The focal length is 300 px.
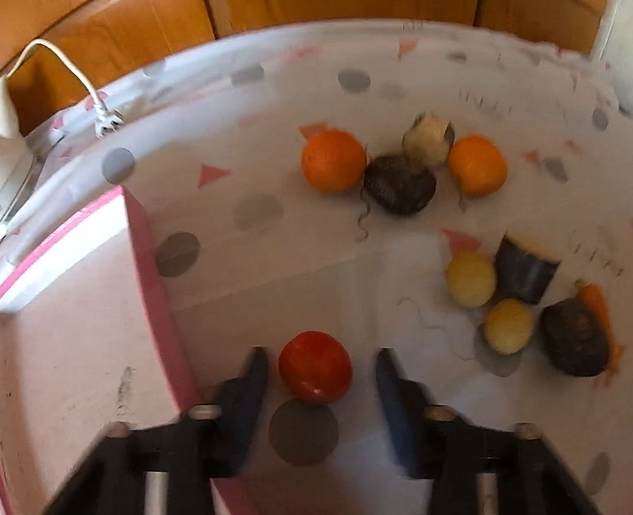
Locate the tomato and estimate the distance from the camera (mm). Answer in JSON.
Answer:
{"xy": [316, 366], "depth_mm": 109}

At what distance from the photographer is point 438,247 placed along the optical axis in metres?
0.160

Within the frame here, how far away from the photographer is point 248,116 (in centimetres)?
23.1

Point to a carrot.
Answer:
(596,302)

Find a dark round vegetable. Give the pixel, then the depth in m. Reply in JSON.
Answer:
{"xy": [400, 184], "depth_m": 0.160}

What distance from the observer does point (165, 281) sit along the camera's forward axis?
155 mm

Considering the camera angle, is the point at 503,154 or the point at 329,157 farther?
the point at 503,154

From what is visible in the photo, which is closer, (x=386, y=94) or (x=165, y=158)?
(x=165, y=158)

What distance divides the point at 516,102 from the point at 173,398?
384mm

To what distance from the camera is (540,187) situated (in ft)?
0.605

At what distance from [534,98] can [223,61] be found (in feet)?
1.197

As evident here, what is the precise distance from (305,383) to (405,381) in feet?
0.134

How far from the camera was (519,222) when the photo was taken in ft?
0.549

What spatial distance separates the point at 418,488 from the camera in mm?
97

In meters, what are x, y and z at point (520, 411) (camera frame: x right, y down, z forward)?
(0.101, 0.074, 0.108)

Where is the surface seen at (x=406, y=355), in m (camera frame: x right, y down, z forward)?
(0.042, 0.045, 0.130)

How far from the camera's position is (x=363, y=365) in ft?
0.423

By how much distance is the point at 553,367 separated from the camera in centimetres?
11.7

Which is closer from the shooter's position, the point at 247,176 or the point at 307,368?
the point at 307,368

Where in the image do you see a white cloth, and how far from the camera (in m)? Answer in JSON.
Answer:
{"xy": [323, 248], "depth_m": 0.162}

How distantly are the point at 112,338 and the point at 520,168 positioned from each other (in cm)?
31.0
